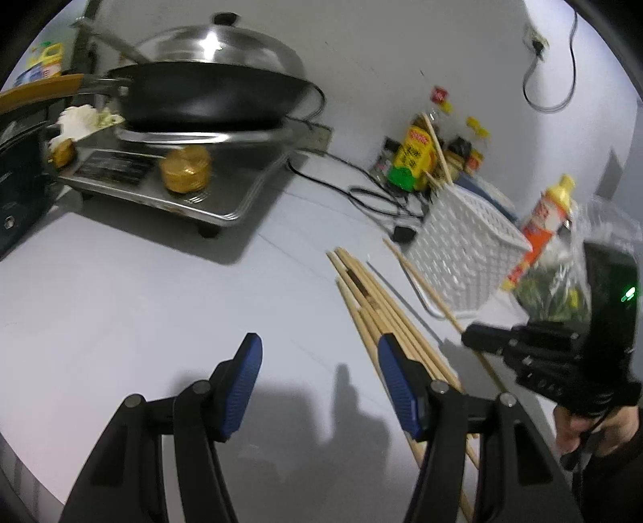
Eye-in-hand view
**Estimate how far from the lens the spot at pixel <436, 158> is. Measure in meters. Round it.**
about 0.48 meters

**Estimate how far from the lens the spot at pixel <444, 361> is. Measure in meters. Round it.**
about 0.21 meters

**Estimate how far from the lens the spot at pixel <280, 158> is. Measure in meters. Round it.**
about 0.24 meters

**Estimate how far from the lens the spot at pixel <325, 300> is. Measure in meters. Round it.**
about 0.22 meters

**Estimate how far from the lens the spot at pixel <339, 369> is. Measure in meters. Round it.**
about 0.18 meters

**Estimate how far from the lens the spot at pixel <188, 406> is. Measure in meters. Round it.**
about 0.06 meters

